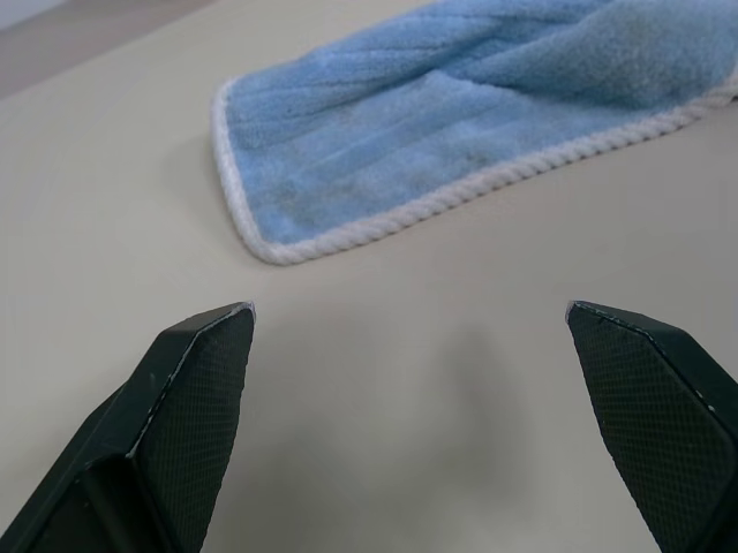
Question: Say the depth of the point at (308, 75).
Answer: 231 mm

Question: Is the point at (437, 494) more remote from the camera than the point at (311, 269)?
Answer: no

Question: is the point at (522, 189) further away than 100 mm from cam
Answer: yes

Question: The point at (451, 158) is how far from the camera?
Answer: 205 mm

